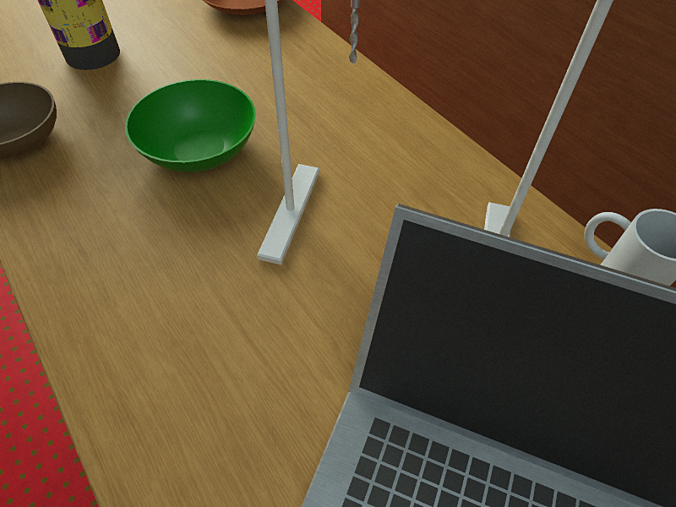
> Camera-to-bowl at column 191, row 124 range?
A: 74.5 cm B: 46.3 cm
A
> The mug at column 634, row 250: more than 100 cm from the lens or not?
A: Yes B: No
B
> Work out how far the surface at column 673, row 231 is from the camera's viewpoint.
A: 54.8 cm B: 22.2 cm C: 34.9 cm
A
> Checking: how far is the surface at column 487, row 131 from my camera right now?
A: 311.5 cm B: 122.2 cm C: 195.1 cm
B
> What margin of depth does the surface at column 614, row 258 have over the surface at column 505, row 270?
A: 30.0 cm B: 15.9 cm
B
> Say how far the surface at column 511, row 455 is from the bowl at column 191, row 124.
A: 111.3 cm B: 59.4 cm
B
